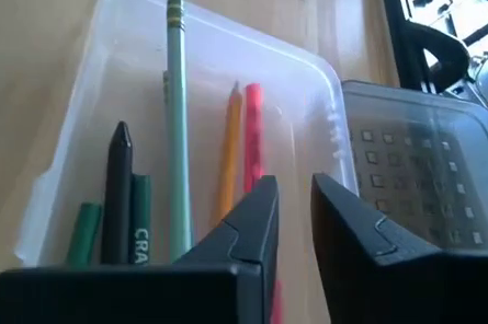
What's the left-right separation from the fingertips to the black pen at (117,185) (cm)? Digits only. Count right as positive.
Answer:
-6.7
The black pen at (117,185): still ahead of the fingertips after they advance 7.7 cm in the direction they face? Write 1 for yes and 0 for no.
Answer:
0
